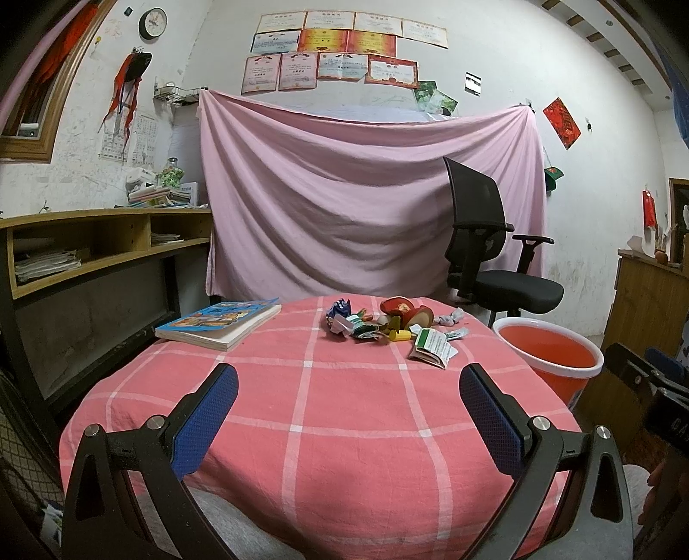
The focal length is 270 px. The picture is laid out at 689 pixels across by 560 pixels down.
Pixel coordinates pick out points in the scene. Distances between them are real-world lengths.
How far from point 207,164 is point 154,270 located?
61.4 centimetres

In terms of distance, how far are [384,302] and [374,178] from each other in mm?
914

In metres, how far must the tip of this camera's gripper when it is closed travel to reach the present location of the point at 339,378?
0.149

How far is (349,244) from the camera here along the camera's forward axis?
1205 millimetres

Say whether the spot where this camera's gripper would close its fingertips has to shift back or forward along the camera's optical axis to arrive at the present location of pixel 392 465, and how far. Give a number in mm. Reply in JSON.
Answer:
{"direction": "forward", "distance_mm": 28}

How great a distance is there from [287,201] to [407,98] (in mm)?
842

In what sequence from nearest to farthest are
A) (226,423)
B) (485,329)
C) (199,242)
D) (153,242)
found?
(226,423) → (485,329) → (153,242) → (199,242)

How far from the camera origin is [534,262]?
4.024 ft

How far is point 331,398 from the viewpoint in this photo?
0.774ft

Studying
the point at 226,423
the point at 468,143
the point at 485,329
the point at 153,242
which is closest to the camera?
the point at 226,423

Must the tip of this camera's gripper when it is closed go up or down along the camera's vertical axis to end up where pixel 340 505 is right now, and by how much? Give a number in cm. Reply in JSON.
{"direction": "down", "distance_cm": 10.2}

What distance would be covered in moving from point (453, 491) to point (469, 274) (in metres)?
0.837

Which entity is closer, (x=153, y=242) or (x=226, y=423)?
(x=226, y=423)

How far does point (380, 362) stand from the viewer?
29.8 centimetres

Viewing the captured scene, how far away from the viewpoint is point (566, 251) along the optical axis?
1.318 m

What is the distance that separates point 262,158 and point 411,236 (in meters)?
0.793

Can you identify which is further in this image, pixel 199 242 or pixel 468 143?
pixel 468 143

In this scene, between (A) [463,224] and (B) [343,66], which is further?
(B) [343,66]

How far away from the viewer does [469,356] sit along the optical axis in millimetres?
325

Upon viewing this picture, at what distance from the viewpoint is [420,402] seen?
23.0 cm

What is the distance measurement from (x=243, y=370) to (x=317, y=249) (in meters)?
0.967

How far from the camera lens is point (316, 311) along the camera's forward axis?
47.2cm

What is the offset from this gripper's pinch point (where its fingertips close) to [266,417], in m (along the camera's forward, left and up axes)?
(0.070, 0.067, -0.073)

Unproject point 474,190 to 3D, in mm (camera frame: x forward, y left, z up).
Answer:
(1035, -583, 456)

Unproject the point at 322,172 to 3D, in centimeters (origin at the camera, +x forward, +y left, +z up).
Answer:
(114.4, 10.8, 55.4)

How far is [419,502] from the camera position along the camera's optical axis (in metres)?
0.126

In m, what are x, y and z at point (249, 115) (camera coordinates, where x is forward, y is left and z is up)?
(1.006, 0.462, 0.843)
